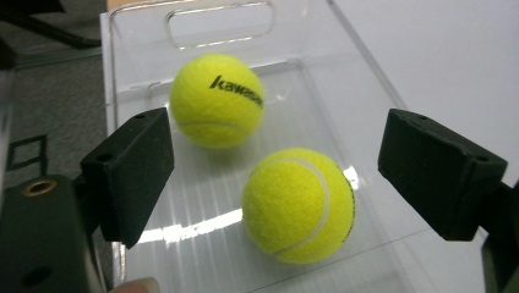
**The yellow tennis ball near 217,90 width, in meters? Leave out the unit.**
0.060

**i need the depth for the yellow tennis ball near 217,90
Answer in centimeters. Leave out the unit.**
16.2

